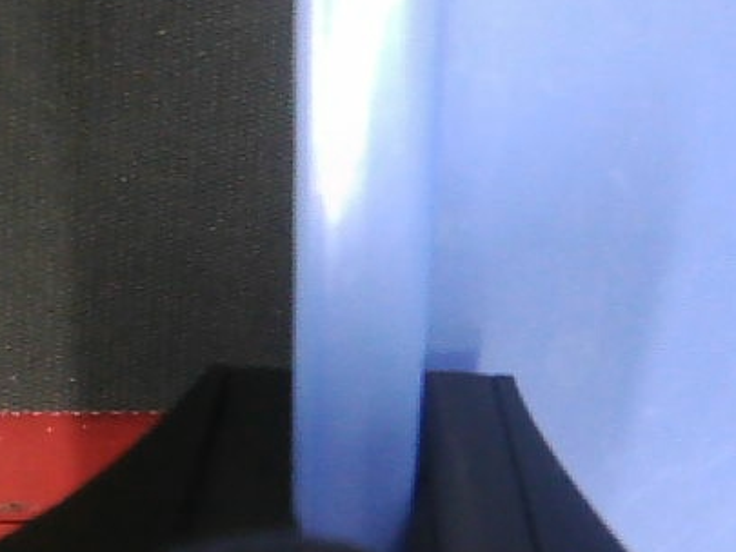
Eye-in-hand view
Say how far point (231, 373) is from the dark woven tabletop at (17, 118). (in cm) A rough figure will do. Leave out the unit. 15
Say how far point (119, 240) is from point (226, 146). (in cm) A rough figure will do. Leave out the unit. 4
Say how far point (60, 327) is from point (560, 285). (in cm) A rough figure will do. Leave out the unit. 15
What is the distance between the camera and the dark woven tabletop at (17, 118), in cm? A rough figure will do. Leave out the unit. 23
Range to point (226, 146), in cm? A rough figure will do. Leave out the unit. 24
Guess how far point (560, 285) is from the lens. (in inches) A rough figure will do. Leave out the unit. 6
